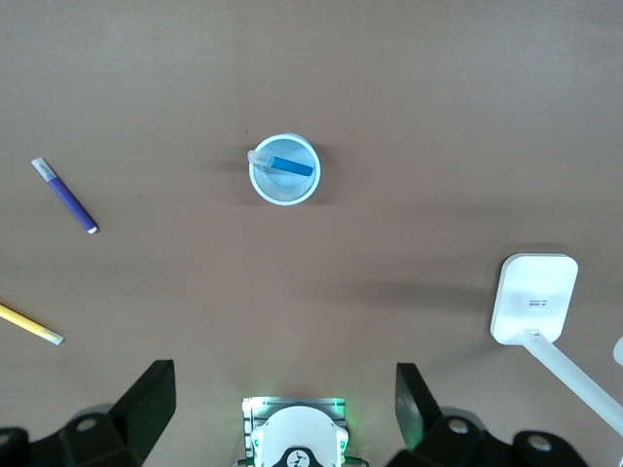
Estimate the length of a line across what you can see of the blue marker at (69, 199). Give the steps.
Real size ~ 13.5 cm
Edges: (36, 159), (95, 231)
Size in pixels = sqrt((95 - 36)**2 + (231 - 159)**2) = 93 px
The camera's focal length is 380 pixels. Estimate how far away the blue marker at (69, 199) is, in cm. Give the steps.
Depth = focal length * real size / size in pixels = 380 * 13.5 / 93 = 55.2 cm
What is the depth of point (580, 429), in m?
0.740
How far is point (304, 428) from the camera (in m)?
0.666
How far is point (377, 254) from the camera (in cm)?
62.0
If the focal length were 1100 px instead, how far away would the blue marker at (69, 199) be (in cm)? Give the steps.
Depth = focal length * real size / size in pixels = 1100 * 13.5 / 93 = 159.7 cm
